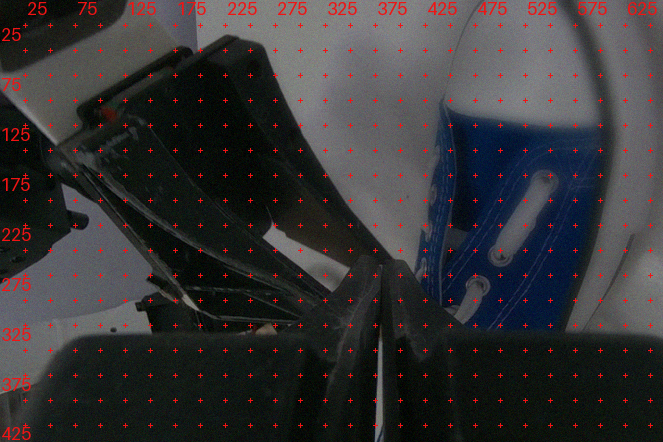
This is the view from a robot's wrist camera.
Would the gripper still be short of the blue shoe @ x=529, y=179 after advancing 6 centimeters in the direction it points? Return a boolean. false
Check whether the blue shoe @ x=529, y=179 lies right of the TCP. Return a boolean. true
